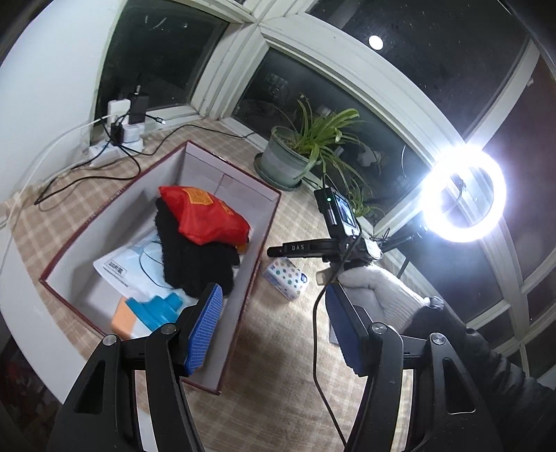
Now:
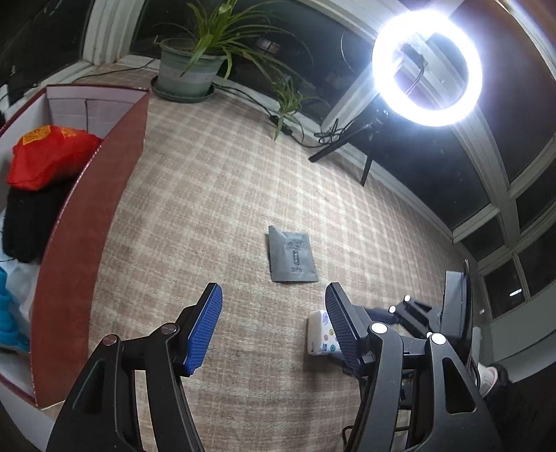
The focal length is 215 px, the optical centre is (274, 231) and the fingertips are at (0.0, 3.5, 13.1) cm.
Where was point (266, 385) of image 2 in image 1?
[313, 406]
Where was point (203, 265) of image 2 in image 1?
[292, 323]
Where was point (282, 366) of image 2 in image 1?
[325, 396]
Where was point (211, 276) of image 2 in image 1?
[296, 332]
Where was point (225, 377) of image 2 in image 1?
[292, 395]
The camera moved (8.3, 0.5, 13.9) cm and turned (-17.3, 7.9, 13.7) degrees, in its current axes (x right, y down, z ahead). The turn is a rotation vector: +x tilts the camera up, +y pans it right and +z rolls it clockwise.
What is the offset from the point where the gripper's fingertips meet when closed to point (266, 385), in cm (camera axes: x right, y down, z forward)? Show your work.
Same point in image 1: (313, 406)
Lens distortion: too large to triangulate
Depth ~ 18.1 cm
Right of the camera ~ -0.9 cm
Down from the camera ~ 16.0 cm
Offset = (right, down, depth) - fingertips = (-0.9, 16.0, 18.1) - (0.0, 3.5, 13.1) = (-0.9, 12.5, 5.0) cm
If I closed now, would that point be between the fingertips? no
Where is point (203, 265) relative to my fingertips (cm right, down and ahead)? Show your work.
Same point in image 1: (292, 323)
Lens distortion: too large to triangulate
Depth ~ 22.3 cm
Right of the camera ~ -7.8 cm
Down from the camera ~ 3.7 cm
Offset = (right, down, depth) - fingertips = (-7.8, 3.7, 22.3) - (0.0, 3.5, 13.1) = (-7.8, 0.2, 9.2) cm
If I closed now, would that point be between the fingertips? no
